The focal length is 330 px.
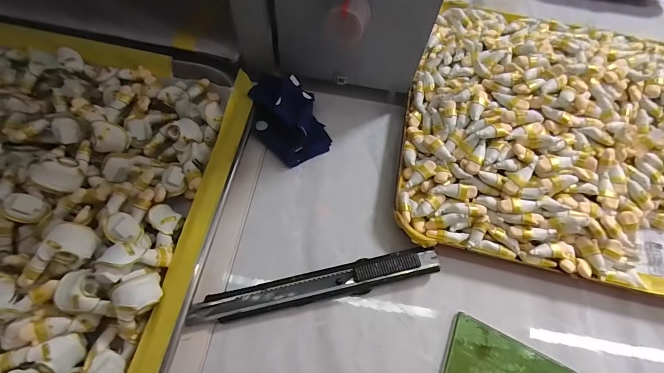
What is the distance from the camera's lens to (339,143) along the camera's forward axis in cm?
21.9

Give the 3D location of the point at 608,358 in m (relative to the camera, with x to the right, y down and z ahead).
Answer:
(0.143, 0.089, 0.172)

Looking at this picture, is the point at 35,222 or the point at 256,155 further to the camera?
the point at 256,155

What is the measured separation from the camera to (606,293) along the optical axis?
18.6cm

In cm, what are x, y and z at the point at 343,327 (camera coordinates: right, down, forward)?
(0.6, 7.3, 17.1)

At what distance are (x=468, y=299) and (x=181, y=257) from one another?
15.2cm

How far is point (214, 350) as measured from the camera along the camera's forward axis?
6.50 inches

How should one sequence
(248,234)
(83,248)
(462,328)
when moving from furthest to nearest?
(248,234) > (462,328) > (83,248)

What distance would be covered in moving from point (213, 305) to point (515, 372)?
154mm

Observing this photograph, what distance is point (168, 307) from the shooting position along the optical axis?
0.505ft

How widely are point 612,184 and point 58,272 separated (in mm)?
290

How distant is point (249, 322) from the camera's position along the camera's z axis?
169 millimetres

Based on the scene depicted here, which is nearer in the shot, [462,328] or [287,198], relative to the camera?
[462,328]

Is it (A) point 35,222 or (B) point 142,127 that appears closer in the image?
(A) point 35,222

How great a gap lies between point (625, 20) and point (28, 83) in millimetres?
454

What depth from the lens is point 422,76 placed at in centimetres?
22.6

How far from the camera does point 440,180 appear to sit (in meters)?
0.195

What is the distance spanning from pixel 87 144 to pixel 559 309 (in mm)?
270

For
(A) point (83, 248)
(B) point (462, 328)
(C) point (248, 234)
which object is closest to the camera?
(A) point (83, 248)

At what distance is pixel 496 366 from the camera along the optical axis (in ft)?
0.538

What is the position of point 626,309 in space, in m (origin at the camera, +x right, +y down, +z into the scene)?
(0.163, 0.068, 0.184)

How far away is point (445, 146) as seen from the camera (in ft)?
0.649

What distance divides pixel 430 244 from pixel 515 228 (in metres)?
0.047
